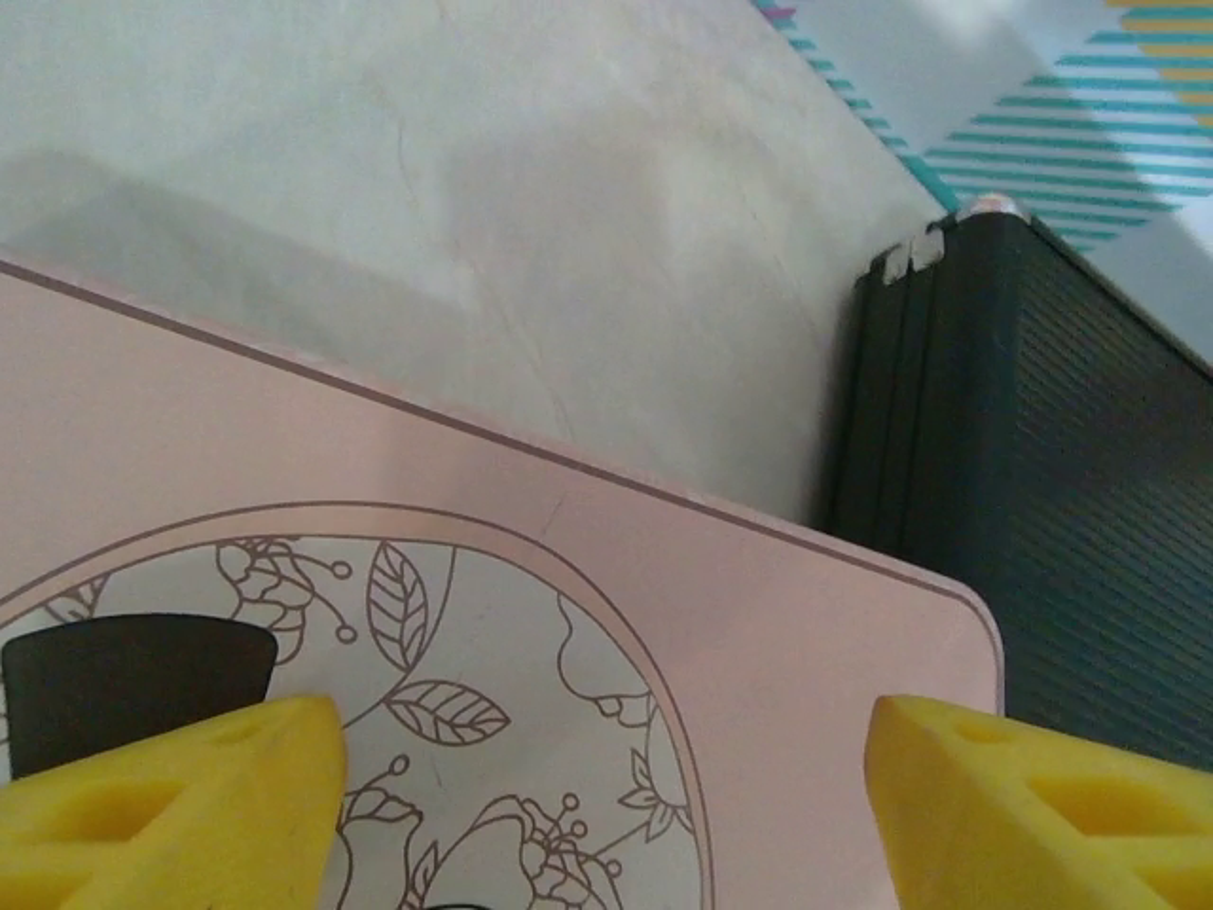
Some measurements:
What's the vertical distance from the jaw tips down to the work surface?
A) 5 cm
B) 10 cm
B) 10 cm
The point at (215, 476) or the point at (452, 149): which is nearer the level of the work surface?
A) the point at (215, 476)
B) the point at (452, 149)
B) the point at (452, 149)
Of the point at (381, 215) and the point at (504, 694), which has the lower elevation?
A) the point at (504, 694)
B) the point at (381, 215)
B) the point at (381, 215)
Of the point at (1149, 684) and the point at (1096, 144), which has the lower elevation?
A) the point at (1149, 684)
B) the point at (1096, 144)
B) the point at (1096, 144)
